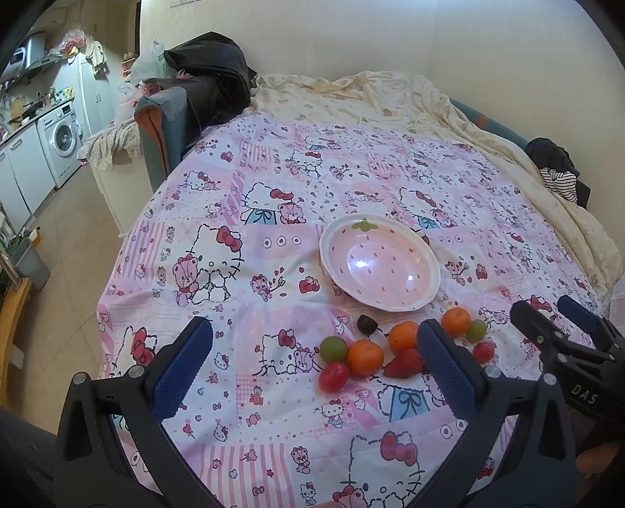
Query: how far is the spot at (x=154, y=134) from the spot at (x=220, y=277) in real life
[A] 70.8 centimeters [B] 35.7 centimeters [C] 18.0 centimeters
Result: [B] 35.7 centimeters
Query: The spot at (x=232, y=399) and the spot at (x=332, y=91): which is further from the camera?
[A] the spot at (x=332, y=91) [B] the spot at (x=232, y=399)
Result: [A] the spot at (x=332, y=91)
Query: Give me the depth of the spot at (x=356, y=420).
[A] 11.7 centimeters [B] 18.5 centimeters
Result: [B] 18.5 centimeters
